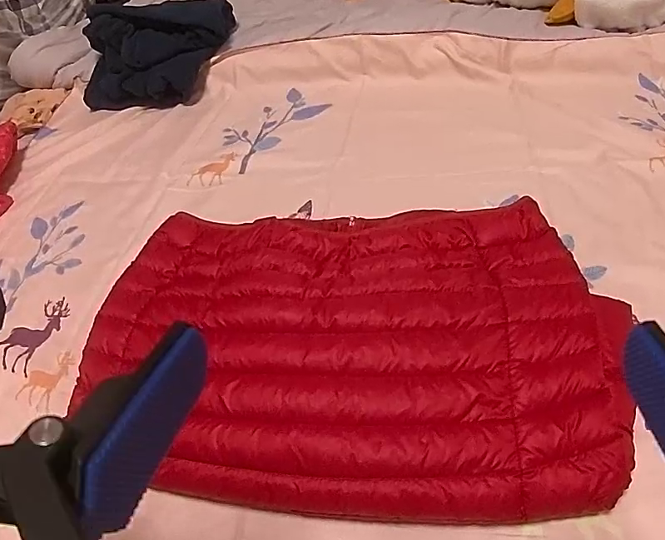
What depth does the camera see the jacket at [364, 367] at? Measure in cm.
34.4 centimeters
Give me the range from the camera to the spot at [652, 260]. Measure in cm.
43.9 centimeters
Range to the spot at [549, 9]? Measure in cm.
80.5 centimeters
Could you work out the distance between the jacket at [364, 367] and the spot at [652, 260]? Measure in cm.
31.7 centimeters
I want to know how far the spot at [497, 431] is from the camera. Measure in cm.
31.0 centimeters
Is the spot at [564, 397] more distant from the camera than 20 centimeters?
Yes
The spot at [106, 254] nearer to the lens than the spot at [132, 340]?
No
